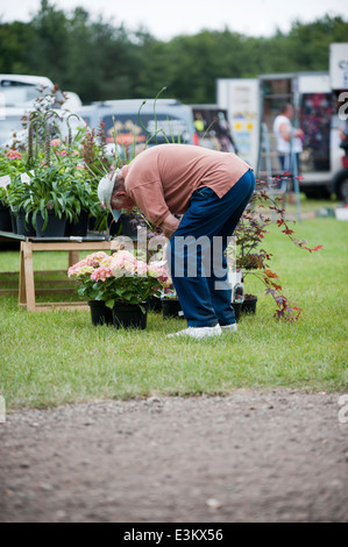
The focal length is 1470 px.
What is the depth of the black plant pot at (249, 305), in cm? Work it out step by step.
Endpoints: (249, 294), (249, 314)
Physical size ≈ 16.4 cm
Apparent size = 314 - 294 = 20 px
Distance from the camera = focal length · physical size / apparent size = 1470 · 16.4 / 20 = 1205.4 cm
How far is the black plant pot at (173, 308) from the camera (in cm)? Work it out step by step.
Endpoints: (161, 308), (181, 308)
Physical size ≈ 16.0 cm
Apparent size = 181 - 161 = 20 px
Distance from the camera = focal length · physical size / apparent size = 1470 · 16.0 / 20 = 1176.0 cm
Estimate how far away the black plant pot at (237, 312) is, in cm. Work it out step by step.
Endpoints: (237, 302), (237, 321)
Physical size ≈ 14.9 cm
Apparent size = 321 - 302 = 19 px
Distance from the camera = focal length · physical size / apparent size = 1470 · 14.9 / 19 = 1152.8 cm
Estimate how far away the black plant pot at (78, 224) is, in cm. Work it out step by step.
Endpoints: (82, 210), (82, 237)
Physical size ≈ 23.1 cm
Apparent size = 237 - 210 = 27 px
Distance from the camera = focal length · physical size / apparent size = 1470 · 23.1 / 27 = 1257.7 cm
